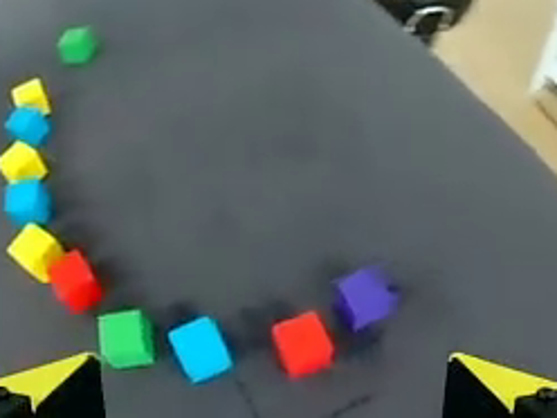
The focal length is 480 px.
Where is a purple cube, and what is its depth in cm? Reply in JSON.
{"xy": [362, 295], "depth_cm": 30.7}
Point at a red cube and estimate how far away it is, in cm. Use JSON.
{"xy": [304, 340], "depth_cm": 28.9}
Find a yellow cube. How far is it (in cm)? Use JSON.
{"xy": [34, 246], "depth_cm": 32.6}
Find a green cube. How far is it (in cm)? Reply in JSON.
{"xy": [124, 333], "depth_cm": 28.8}
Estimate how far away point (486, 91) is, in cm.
162.2
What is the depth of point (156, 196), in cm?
39.1
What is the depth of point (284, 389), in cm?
29.6
